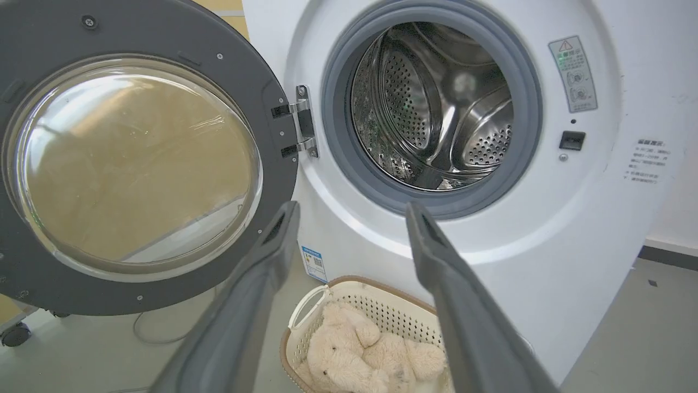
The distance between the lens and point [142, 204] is 0.356 meters.
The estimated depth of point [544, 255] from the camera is 0.370 meters.
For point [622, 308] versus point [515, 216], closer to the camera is point [515, 216].
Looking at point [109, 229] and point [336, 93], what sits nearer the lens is point [109, 229].
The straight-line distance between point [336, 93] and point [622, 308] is 0.836 meters.
